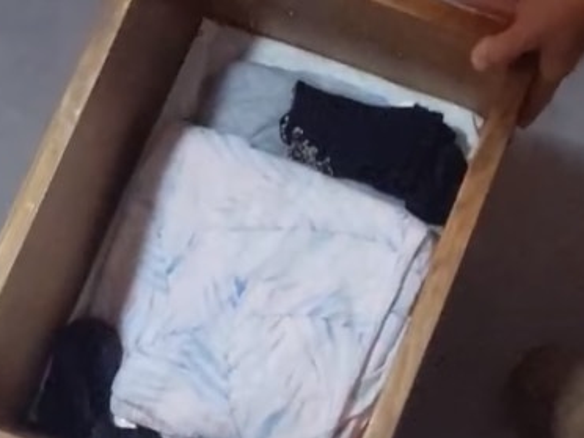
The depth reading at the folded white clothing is 8.8 ft.
